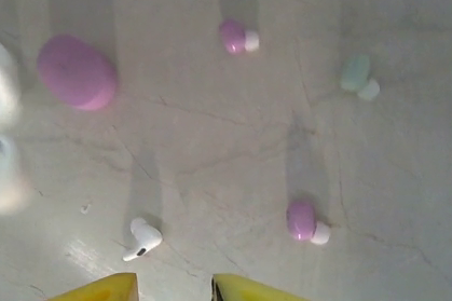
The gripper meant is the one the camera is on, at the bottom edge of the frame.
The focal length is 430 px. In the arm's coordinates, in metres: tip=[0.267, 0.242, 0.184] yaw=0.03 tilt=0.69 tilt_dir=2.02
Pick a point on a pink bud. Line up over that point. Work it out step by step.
Pink bud: pixel (302, 221)
Where the gripper would land: (264, 238)
Gap right in the image ~ 0.023 m
Gap up in the image ~ 0.010 m
Image right, in the arm's axes = (cos(yaw), sin(yaw)) = (cos(0.03), sin(0.03)) = (1.000, 0.030)
Image up, in the arm's axes = (-sin(yaw), cos(yaw)) = (-0.030, 1.000)
Move = gap right * image right + gap up * image up = 0.023 * (1.000, 0.030) + 0.010 * (-0.030, 1.000) = (0.023, 0.011) m
New position = tip + move = (0.267, 0.242) + (0.023, 0.011) = (0.290, 0.253) m
Length of the move = sqrt(0.023**2 + 0.011**2) = 0.025 m
Lined up before moving (within 0.02 m)? 0.025 >= 0.02, so no
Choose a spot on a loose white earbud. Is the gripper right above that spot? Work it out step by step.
Loose white earbud: pixel (142, 238)
Where the gripper would land: (264, 238)
Gap right in the image ~ -0.079 m
Gap up in the image ~ -0.002 m
Image right, in the arm's axes = (cos(yaw), sin(yaw)) = (cos(0.03), sin(0.03)) = (1.000, 0.030)
Image up, in the arm's axes = (-sin(yaw), cos(yaw)) = (-0.030, 1.000)
Move = gap right * image right + gap up * image up = -0.079 * (1.000, 0.030) + (-0.002) * (-0.030, 1.000) = (-0.079, -0.004) m
New position = tip + move = (0.267, 0.242) + (-0.079, -0.004) = (0.188, 0.238) m
Length of the move = sqrt((-0.079)**2 + (-0.004)**2) = 0.079 m
Lined up (within 0.02 m)? 0.079 >= 0.02, so no
